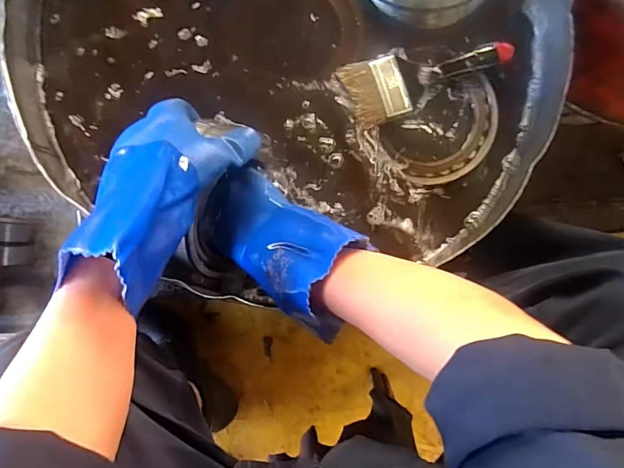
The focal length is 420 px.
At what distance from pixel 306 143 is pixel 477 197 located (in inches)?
8.31

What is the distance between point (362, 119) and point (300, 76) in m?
0.086

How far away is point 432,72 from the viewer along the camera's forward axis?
48.6 cm

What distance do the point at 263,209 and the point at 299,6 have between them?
9.82 inches

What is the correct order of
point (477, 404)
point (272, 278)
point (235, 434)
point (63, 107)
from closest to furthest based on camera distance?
point (477, 404) → point (272, 278) → point (63, 107) → point (235, 434)

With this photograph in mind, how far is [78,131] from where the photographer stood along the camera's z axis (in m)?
0.465

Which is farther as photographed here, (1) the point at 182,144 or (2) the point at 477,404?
(1) the point at 182,144

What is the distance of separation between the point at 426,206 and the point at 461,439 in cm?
30.6

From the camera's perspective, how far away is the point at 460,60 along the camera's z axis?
0.492 m

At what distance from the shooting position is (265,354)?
78.0cm

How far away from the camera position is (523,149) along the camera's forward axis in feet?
1.641

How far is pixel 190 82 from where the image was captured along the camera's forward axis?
1.558 feet

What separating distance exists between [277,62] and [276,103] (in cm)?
4.8

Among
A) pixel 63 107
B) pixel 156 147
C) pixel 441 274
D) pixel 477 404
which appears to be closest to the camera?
pixel 477 404

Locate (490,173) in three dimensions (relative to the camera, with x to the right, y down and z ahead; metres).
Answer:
(0.211, -0.071, 0.501)

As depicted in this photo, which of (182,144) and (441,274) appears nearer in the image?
(441,274)

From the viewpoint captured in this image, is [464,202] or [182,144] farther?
[464,202]

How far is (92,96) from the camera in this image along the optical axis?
0.465 metres

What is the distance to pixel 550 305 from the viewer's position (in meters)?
0.397

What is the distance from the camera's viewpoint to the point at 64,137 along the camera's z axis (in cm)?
46.2

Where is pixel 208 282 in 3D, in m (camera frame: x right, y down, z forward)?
(-0.115, 0.054, 0.468)

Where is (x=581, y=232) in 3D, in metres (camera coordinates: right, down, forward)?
(0.291, -0.002, 0.457)

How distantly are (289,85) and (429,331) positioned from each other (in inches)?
12.44
